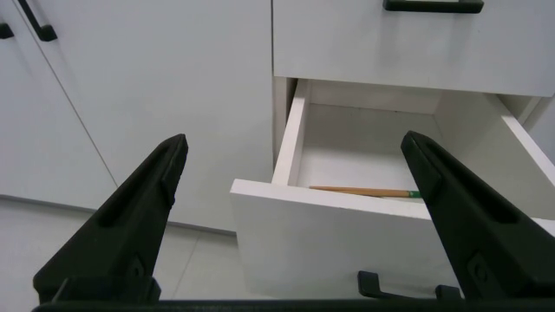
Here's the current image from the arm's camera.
Is the gap between the camera and the open drawer seen at (329, 234) smaller than 200 millimeters? True or false?

false

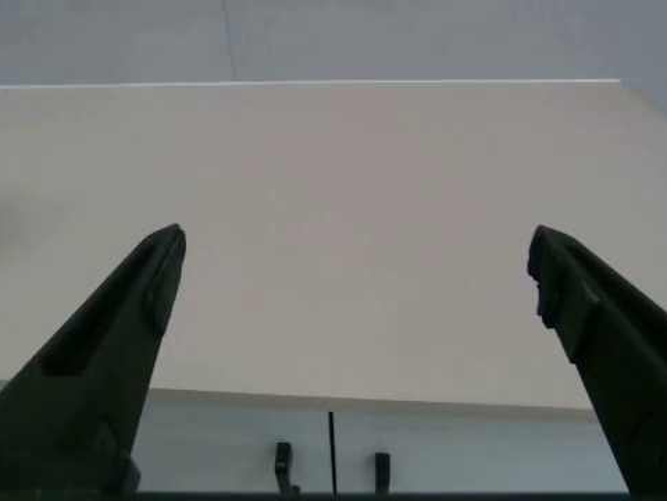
Is the gap between the camera and the bare beige table seen at (346, 195) smaller than 900 millimeters? True or false?

true

